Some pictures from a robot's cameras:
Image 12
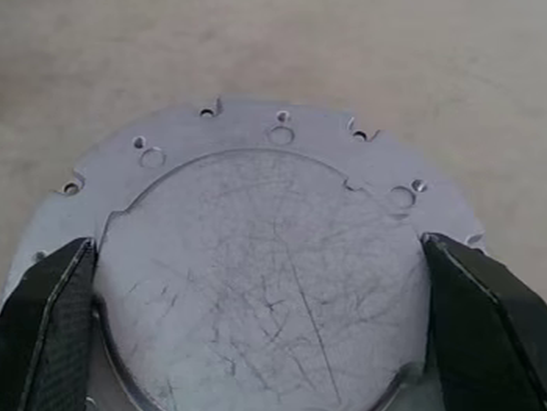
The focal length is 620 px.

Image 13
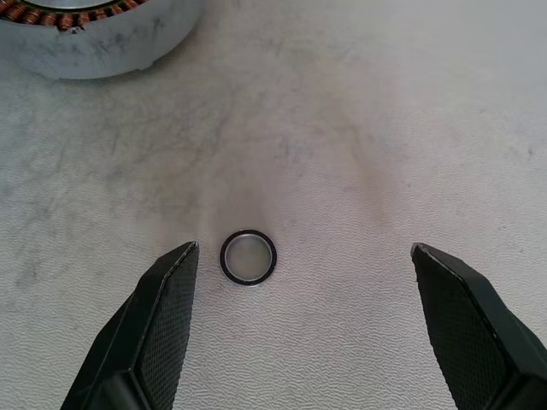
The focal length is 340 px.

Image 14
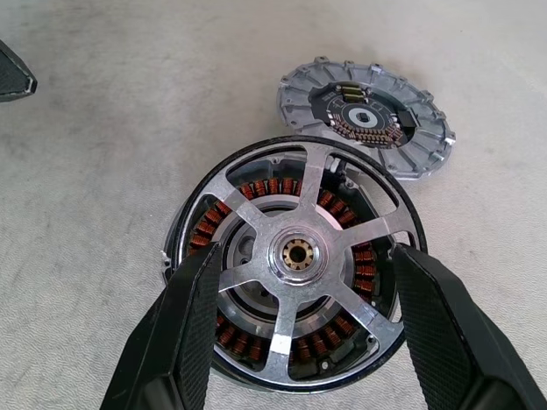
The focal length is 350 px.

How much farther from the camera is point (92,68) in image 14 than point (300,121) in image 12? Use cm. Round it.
8 cm
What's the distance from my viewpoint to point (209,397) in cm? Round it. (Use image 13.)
10 cm
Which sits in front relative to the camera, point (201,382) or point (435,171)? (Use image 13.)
Point (201,382)
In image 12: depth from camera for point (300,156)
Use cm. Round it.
12 cm
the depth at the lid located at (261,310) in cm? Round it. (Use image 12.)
10 cm
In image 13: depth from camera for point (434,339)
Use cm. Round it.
9 cm
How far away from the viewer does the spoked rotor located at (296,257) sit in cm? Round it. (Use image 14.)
12 cm
